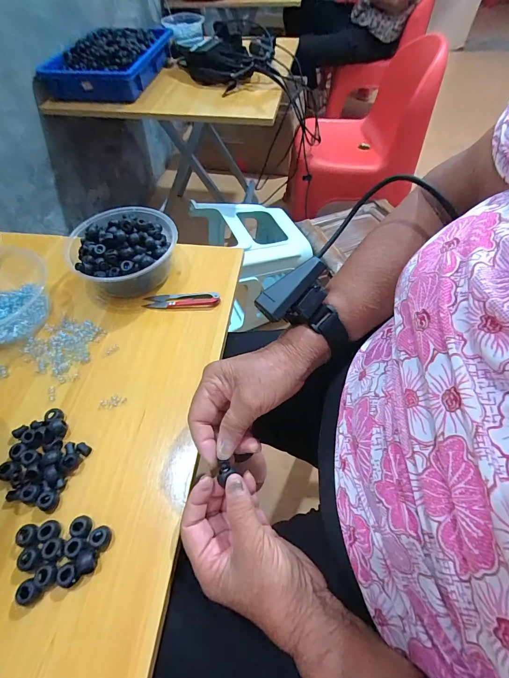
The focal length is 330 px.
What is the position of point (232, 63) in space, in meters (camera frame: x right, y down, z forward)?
(-0.055, -0.686, 0.816)

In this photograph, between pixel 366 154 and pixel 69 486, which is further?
pixel 366 154

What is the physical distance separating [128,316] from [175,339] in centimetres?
7.9

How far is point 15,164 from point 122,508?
0.83 m

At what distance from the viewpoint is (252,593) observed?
233 millimetres

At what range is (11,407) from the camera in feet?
1.18

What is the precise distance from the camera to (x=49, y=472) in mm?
308

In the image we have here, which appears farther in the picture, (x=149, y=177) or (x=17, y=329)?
(x=149, y=177)

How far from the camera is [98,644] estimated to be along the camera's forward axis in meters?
0.26

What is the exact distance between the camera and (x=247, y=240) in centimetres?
83.3

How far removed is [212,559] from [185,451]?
100 mm

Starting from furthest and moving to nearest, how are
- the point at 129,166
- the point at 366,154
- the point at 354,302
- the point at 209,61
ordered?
1. the point at 129,166
2. the point at 366,154
3. the point at 209,61
4. the point at 354,302

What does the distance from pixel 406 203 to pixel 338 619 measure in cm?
34.8

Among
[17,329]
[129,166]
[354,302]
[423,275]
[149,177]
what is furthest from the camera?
[149,177]

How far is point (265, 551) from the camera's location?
24.0cm

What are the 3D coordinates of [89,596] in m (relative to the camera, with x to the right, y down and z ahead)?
(-0.136, 0.212, 0.270)

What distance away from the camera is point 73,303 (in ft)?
1.44

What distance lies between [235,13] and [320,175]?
1.02m

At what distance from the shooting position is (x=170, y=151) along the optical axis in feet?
4.76

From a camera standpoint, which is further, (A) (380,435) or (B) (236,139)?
(B) (236,139)

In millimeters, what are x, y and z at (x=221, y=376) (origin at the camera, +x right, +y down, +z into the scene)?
(-30, 33, 292)

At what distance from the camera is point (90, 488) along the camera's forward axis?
315 millimetres

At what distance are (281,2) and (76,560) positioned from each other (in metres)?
1.92
